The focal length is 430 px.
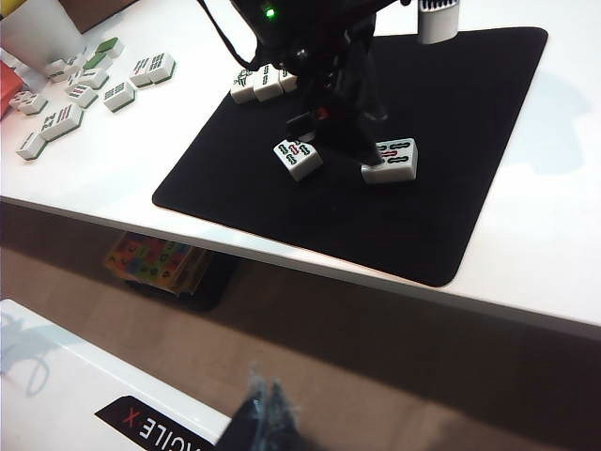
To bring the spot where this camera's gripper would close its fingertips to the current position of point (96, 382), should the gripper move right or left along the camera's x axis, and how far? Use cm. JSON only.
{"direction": "left", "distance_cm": 17.2}

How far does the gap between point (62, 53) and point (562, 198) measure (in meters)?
0.939

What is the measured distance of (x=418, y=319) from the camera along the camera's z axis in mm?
1126

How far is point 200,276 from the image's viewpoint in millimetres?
1339

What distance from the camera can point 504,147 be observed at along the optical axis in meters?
0.346

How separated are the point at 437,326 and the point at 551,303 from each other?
2.864 feet

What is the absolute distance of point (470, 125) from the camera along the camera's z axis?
373 millimetres

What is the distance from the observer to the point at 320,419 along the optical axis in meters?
1.085

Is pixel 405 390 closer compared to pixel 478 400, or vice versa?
pixel 478 400

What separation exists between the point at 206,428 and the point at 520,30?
17.59 inches

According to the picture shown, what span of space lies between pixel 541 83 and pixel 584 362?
31.82 inches

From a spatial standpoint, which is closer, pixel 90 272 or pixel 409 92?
pixel 409 92

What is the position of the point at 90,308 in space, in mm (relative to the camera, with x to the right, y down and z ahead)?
(-828, 324, 1650)

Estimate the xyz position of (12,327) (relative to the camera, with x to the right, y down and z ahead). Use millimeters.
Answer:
(-319, 112, 466)

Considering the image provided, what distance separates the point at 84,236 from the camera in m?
1.934

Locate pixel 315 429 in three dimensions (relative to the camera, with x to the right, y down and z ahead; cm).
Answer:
(2.5, 51.5, 107.5)

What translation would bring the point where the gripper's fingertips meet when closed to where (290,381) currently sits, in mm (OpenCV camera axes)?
(-33, 394, 1075)

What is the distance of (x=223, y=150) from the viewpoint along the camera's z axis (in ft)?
1.651

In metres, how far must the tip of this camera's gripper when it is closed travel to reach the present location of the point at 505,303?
0.234

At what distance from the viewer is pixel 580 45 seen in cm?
37.5

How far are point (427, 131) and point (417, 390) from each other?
32.41 inches

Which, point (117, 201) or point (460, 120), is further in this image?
point (117, 201)

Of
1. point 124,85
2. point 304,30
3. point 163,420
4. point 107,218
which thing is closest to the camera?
point 304,30

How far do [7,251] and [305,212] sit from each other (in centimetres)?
230.6

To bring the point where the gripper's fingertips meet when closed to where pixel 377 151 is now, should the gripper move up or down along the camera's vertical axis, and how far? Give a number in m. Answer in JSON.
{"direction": "up", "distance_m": 0.094}

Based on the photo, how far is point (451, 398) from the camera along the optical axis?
3.268 feet

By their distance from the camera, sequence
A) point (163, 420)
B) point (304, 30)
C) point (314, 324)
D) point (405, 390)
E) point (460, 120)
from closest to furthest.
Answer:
point (304, 30), point (163, 420), point (460, 120), point (405, 390), point (314, 324)
